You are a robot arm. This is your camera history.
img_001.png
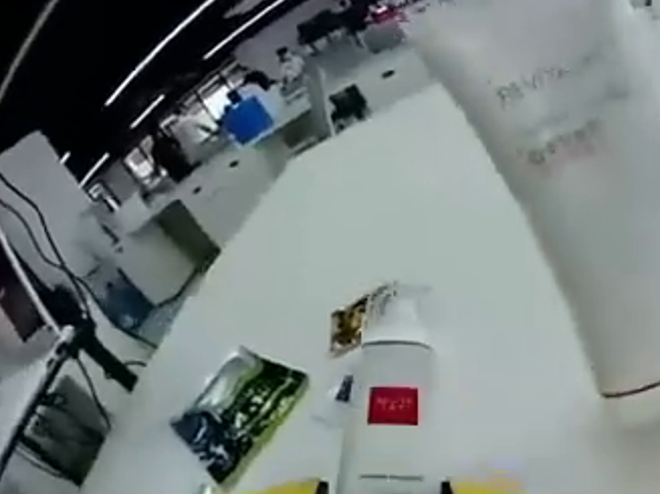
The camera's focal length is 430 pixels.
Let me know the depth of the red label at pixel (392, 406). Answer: Approximately 11.0 centimetres.
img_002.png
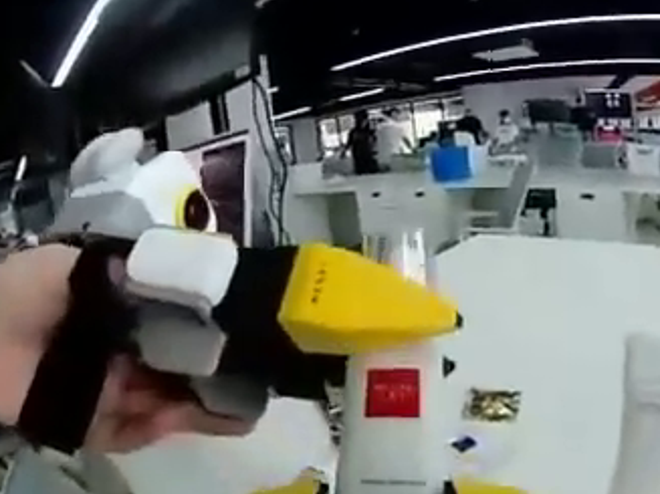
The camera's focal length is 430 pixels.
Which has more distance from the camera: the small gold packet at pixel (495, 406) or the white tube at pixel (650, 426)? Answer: The small gold packet.
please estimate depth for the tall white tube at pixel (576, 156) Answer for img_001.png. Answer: Approximately 9.8 centimetres.
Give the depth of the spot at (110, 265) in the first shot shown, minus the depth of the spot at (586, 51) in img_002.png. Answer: -74.2 centimetres.
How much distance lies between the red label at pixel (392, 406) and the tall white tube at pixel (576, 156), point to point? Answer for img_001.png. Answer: Approximately 8.6 centimetres.
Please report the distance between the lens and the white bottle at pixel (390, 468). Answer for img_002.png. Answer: Approximately 9.3 centimetres.
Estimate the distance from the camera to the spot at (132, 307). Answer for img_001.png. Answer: Approximately 373.5 centimetres.
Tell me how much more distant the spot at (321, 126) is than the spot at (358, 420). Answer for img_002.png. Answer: Approximately 559.0 centimetres.
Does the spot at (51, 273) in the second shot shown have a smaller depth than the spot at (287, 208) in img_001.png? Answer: Yes.
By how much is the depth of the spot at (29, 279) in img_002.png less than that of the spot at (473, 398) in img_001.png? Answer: 8.8 centimetres.
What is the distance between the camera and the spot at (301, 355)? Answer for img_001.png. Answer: Approximately 36.9 centimetres.
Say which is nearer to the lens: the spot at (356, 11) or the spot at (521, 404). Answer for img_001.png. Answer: The spot at (521, 404).
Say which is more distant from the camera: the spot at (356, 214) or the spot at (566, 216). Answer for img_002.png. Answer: The spot at (356, 214).
